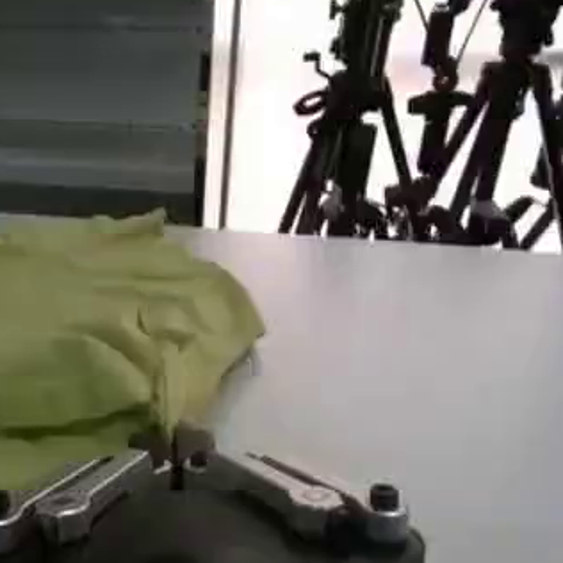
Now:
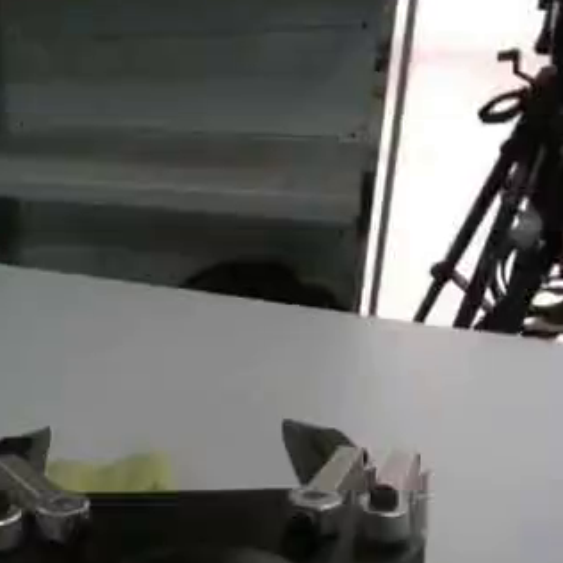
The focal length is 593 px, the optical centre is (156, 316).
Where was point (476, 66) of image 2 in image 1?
[290, 69]
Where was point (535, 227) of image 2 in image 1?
[337, 197]
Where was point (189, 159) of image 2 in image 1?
[45, 144]
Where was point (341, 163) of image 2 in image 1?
[182, 147]
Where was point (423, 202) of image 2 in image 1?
[255, 187]
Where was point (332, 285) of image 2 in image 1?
hidden
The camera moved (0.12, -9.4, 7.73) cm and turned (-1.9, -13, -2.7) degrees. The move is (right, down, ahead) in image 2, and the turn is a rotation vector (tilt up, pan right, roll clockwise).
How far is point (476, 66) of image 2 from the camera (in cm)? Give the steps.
In image 1: (290, 69)
Lens distortion: small
Corrected for the turn = (290, 69) rotated by (1.9, 13, 2.7) degrees = (459, 34)
Shift in y = 34 - 66 = -32 px
Pixels from centre = 34 - 316 = -282 px
Depth = (focal length × move down - pixels from centre × move ahead) / shift = (593 × (-9.4) - (-282) × 7.73) / (-32) = (-5574.2 - (-2179.86)) / (-32) = -3394.34 / (-32) = 106.1 cm
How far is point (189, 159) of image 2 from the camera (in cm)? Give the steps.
In image 1: (45, 144)
Lens distortion: small
Corrected for the turn = (45, 144) rotated by (1.9, 13, 2.7) degrees = (189, 123)
Shift in y = 123 - 159 = -36 px
Pixels from centre = 123 - 316 = -193 px
Depth = (focal length × move down - pixels from centre × move ahead) / shift = (593 × (-9.4) - (-193) × 7.73) / (-36) = (-5574.2 - (-1491.89)) / (-36) = -4082.31 / (-36) = 113.4 cm
